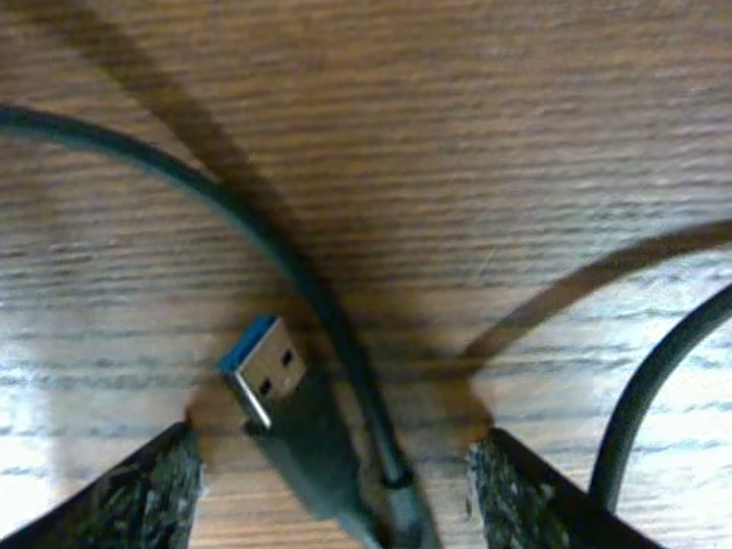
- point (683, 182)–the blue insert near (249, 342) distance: 3 in
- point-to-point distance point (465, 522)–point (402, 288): 2 in
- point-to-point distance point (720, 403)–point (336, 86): 4 in
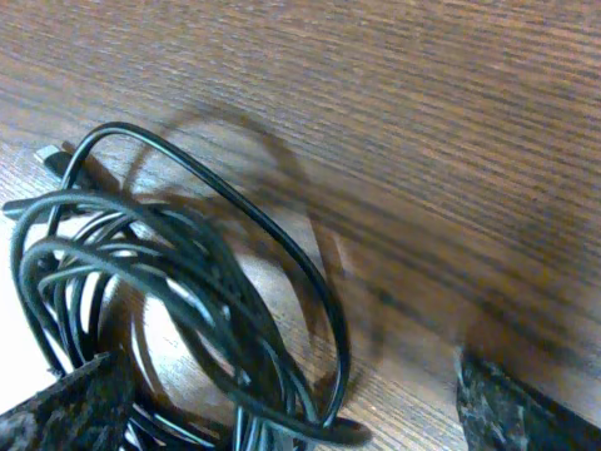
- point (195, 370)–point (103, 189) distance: 3 in
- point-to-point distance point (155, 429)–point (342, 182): 4 in
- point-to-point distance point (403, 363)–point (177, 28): 5 in
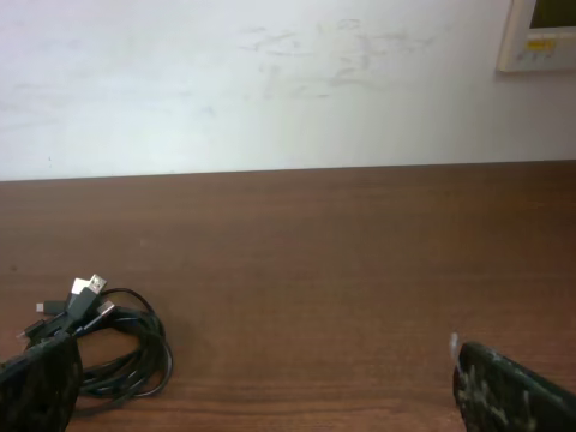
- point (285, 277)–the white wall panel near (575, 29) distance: 21 in
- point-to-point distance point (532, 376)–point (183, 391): 10 in
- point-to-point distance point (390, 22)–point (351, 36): 2 in
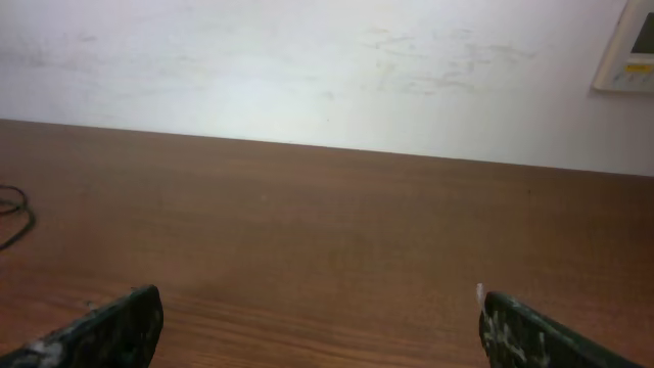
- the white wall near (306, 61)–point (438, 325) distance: 18 in
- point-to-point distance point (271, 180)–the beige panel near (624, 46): 22 in
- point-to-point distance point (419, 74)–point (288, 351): 18 in
